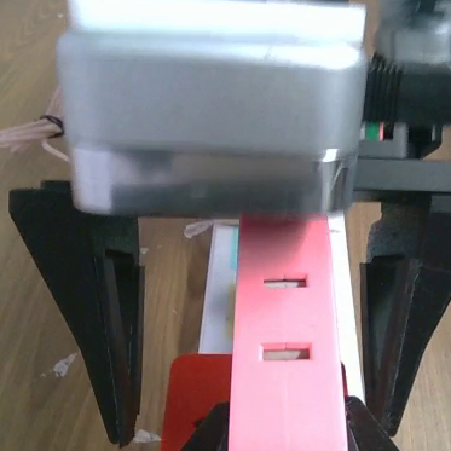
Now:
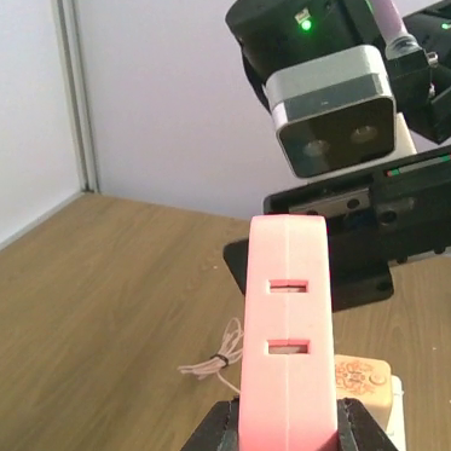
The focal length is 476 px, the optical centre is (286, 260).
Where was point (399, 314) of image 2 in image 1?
hidden
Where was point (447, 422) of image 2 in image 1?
hidden
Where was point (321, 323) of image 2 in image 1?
moved
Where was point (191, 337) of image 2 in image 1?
[20, 109]
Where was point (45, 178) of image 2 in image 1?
out of view
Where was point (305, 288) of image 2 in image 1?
moved
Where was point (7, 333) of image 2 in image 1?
out of view
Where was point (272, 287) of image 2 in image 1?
moved
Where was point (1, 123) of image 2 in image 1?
out of view
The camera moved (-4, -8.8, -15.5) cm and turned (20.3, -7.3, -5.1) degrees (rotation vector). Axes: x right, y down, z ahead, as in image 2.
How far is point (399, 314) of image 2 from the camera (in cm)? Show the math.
In image 1: hidden, so can't triangulate
Depth ≈ 64.0 cm
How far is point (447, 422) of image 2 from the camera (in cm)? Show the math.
In image 1: hidden, so can't triangulate
Depth ≈ 49.2 cm
